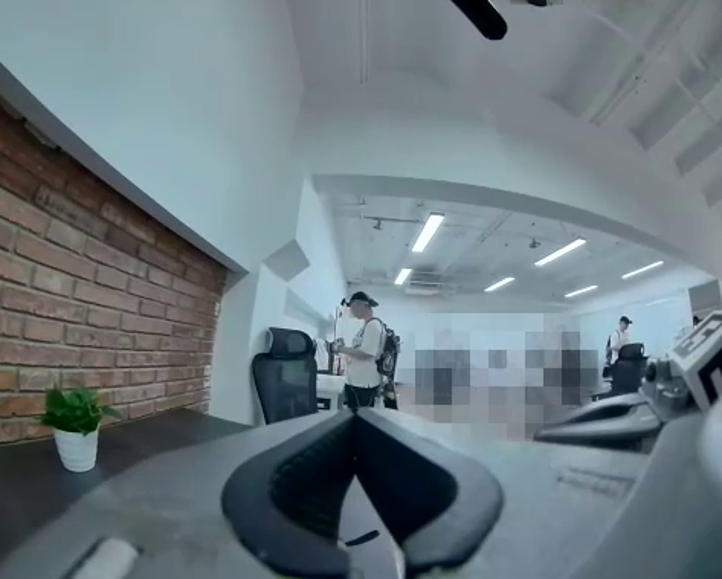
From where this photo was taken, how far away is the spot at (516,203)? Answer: ~1.44m
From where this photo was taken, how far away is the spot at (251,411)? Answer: ~0.94m
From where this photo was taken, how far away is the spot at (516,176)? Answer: ~1.37m
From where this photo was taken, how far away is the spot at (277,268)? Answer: ~1.23m
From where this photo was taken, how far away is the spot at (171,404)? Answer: ~0.66m
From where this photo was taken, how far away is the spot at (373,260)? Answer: ~4.68m
